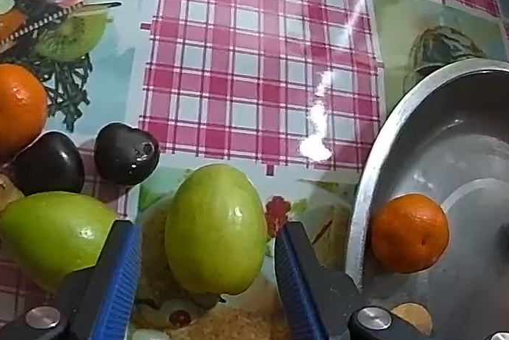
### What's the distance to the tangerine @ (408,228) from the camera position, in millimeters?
Around 170 mm

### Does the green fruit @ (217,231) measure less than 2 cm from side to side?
No

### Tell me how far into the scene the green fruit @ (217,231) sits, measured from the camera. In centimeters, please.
Around 15.3 cm

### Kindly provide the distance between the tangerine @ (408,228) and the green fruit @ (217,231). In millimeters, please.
Around 83 mm

